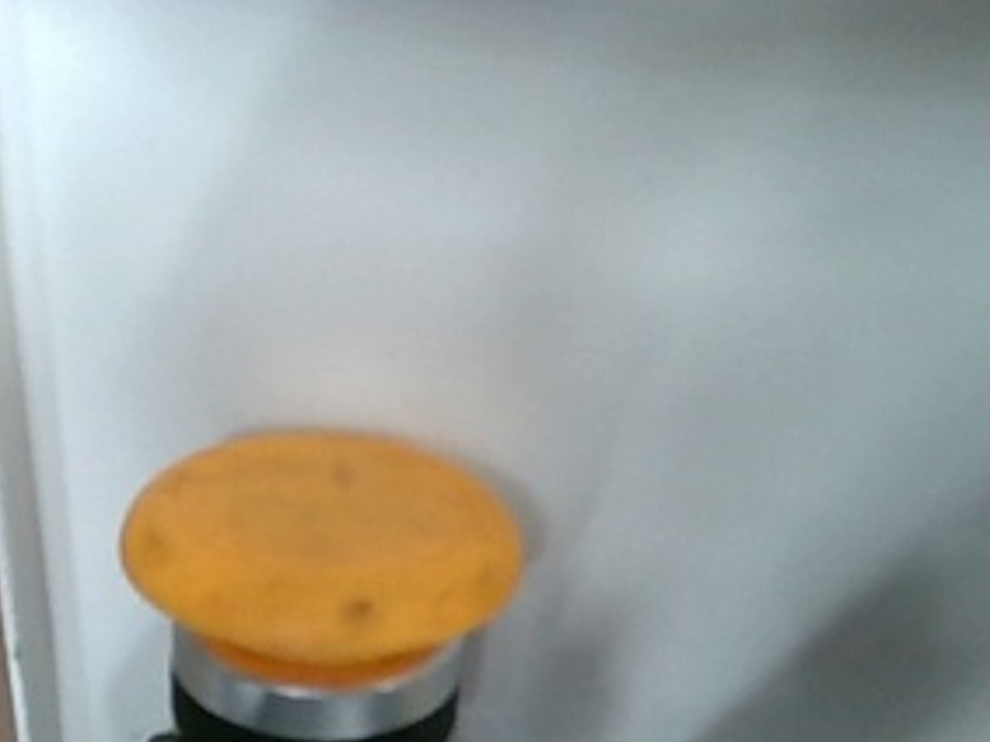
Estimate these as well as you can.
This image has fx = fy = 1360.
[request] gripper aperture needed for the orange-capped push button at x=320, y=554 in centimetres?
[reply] about 2.7 cm
